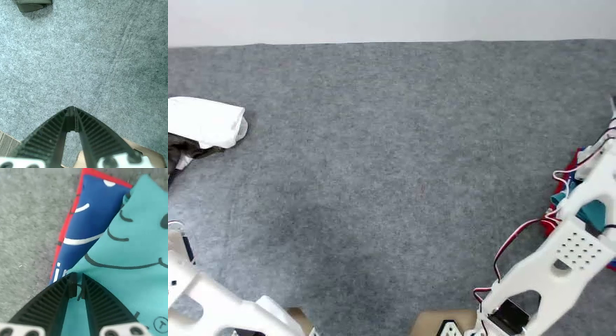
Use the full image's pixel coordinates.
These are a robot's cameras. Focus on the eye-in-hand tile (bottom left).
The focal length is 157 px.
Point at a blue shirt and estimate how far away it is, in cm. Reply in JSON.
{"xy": [92, 220], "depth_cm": 11.7}
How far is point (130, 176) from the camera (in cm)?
13.6
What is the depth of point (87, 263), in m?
0.125
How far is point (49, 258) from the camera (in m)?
0.154
